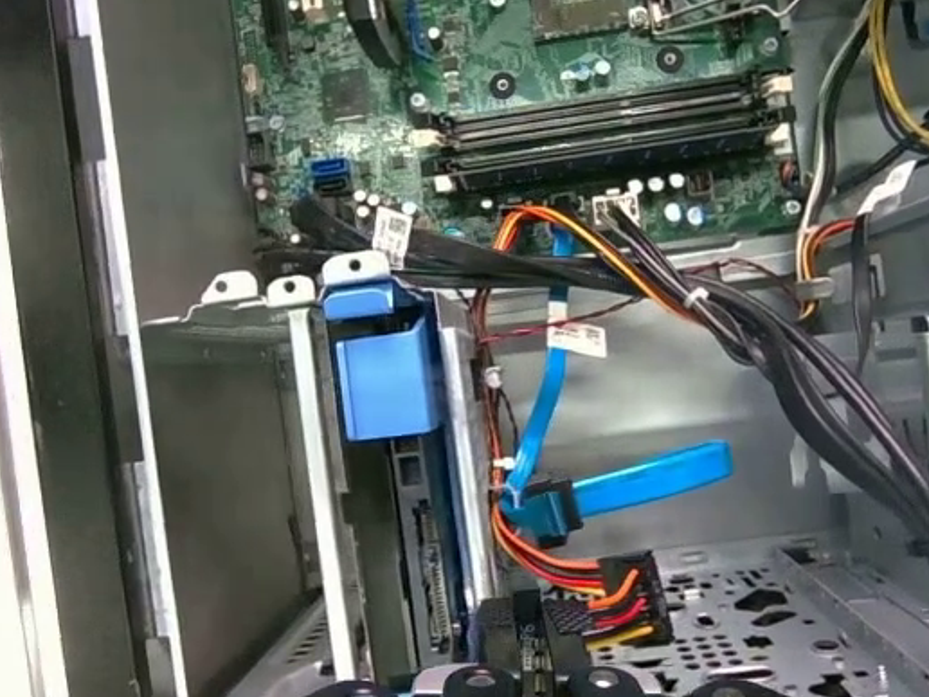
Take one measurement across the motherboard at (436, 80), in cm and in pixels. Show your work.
Actual size ~ 24.1 cm
Endpoints: (242, 80), (789, 80)
Size in pixels = 789 - 242 = 547 px
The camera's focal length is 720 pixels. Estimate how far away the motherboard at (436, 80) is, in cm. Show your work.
Depth = focal length * actual size / size in pixels = 720 * 24.1 / 547 = 31.7 cm
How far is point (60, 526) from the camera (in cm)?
17.4
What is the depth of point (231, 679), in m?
0.231
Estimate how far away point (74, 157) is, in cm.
17.5
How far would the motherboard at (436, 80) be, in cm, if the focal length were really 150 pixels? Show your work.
Depth = focal length * actual size / size in pixels = 150 * 24.1 / 547 = 6.6 cm
